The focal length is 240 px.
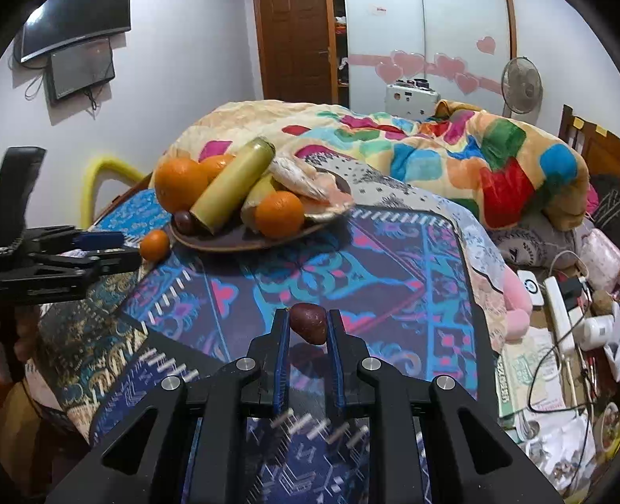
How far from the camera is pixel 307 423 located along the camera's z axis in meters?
0.101

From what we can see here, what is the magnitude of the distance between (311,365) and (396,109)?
1698 millimetres

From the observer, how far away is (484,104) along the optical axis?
4.251 ft

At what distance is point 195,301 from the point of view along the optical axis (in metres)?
0.167

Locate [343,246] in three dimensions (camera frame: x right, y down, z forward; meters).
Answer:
(0.029, -0.005, 0.209)

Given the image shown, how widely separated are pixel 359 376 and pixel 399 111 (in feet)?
5.640

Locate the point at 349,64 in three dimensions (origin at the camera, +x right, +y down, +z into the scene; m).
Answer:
(0.324, -1.495, 1.503)

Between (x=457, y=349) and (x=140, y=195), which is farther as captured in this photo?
(x=140, y=195)

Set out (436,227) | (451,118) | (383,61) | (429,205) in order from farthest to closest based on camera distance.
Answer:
(383,61) → (451,118) → (429,205) → (436,227)

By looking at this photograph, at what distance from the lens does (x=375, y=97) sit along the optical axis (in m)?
1.617

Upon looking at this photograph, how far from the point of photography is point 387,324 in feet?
0.478

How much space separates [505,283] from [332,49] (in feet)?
6.402

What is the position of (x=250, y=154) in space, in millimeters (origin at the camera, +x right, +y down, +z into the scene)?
(-60, -99, 228)

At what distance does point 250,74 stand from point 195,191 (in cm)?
275.6

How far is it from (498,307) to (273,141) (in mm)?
591

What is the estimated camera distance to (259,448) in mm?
90

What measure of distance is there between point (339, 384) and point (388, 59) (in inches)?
82.93

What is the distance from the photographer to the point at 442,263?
0.181 metres

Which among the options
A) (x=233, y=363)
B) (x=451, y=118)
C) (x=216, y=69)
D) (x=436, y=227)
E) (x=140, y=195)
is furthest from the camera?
(x=216, y=69)

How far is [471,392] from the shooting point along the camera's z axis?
0.331 feet

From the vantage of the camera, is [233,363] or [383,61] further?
[383,61]

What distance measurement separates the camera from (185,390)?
2.48 inches

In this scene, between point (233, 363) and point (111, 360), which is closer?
point (233, 363)
